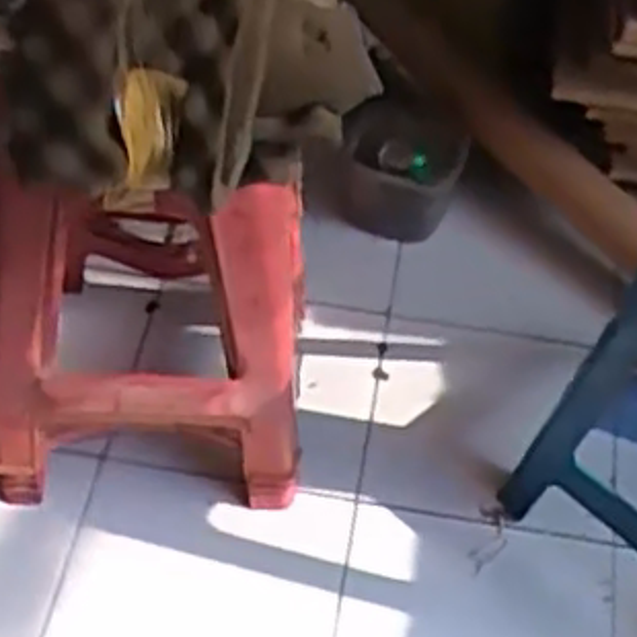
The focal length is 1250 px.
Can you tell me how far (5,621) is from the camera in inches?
57.86

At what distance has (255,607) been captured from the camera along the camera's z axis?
4.904 ft

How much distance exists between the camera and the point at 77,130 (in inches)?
42.11

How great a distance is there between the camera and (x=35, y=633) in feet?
4.762

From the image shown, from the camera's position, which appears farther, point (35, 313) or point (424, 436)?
point (424, 436)

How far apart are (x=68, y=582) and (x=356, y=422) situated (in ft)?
1.491

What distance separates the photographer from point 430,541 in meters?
1.579

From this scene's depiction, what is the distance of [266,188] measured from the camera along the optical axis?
3.824 ft

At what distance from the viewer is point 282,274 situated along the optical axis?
1.268m

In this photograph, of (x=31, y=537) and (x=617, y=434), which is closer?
(x=31, y=537)

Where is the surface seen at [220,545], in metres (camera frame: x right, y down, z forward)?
(-0.123, 0.286, 1.563)

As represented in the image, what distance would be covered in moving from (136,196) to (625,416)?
0.868 meters

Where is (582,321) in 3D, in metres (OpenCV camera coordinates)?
(0.389, 0.005, 1.837)

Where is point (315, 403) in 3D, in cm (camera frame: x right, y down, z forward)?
(-0.4, 11.9, 173.5)

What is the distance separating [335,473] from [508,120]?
640mm

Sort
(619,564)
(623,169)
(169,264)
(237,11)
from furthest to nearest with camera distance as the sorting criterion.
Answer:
1. (623,169)
2. (169,264)
3. (619,564)
4. (237,11)

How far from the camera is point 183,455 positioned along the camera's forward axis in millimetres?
1617

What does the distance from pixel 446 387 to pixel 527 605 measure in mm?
377

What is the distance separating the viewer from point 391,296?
1900mm

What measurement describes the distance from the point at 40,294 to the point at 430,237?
2.560 ft

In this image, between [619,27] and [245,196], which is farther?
[619,27]

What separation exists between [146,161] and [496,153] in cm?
96.7

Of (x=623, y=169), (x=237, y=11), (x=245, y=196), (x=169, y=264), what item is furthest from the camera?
(x=623, y=169)
